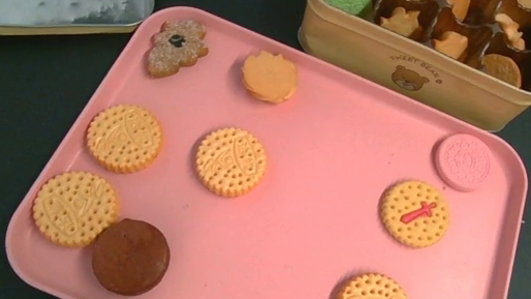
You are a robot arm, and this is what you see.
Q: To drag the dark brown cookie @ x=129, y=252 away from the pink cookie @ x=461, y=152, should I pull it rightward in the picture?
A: no
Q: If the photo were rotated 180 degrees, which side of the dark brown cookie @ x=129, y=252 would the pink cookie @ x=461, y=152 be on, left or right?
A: left
